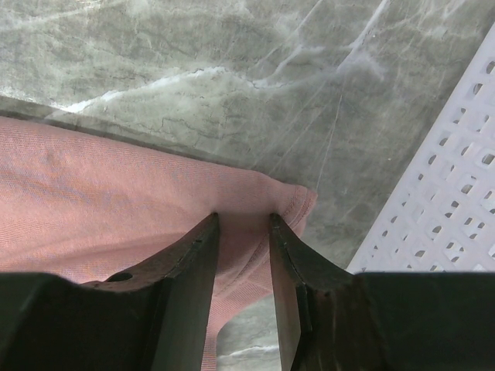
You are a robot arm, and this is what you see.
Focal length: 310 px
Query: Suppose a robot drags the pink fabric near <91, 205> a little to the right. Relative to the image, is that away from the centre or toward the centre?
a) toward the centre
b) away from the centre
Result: a
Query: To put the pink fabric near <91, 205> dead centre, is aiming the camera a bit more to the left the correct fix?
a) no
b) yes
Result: b
